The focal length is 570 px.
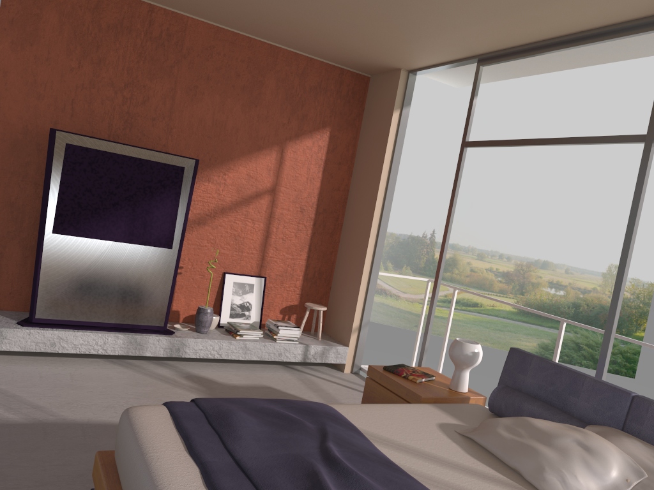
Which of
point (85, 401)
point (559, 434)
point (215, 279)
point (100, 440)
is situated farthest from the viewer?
point (215, 279)

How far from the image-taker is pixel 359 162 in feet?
20.2

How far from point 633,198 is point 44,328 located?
4.38 metres

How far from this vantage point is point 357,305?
229 inches

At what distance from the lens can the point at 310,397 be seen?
488 cm

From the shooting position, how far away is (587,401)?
10.1ft

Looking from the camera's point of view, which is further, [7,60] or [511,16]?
[7,60]

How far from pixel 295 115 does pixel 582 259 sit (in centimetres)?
1845

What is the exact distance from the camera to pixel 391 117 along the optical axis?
5.73 meters

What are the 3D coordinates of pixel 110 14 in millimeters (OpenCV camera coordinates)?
(-1880, -2001, 4909)

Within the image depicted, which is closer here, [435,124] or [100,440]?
[100,440]

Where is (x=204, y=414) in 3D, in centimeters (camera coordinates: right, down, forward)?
(-56, 77, 258)

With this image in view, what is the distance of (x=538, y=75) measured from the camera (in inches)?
845

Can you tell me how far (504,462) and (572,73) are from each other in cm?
2172

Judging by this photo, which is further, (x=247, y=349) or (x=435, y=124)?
(x=435, y=124)

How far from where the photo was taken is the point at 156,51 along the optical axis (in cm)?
513

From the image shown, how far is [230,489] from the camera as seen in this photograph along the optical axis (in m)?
1.95

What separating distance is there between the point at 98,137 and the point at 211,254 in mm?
1499

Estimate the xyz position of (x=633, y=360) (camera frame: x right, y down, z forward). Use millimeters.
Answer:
(11366, 4302, 21021)

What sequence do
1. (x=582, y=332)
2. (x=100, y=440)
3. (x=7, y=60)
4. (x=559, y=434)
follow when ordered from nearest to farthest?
(x=559, y=434) → (x=100, y=440) → (x=7, y=60) → (x=582, y=332)

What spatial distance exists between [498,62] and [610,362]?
1975 cm

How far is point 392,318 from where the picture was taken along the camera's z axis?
22.7 metres

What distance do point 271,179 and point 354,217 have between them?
38.6 inches
